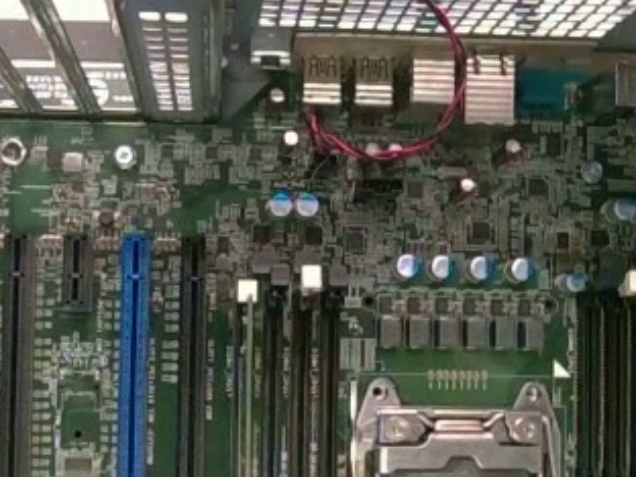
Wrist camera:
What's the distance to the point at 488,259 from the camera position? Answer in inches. approximately 11.7 in
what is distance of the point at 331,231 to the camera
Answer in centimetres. approximately 29.7 cm
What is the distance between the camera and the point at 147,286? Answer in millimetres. approximately 279 mm
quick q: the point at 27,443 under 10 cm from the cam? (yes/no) no
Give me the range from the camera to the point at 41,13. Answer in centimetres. approximately 20.4 cm
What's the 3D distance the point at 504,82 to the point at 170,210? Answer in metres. approximately 0.123 m
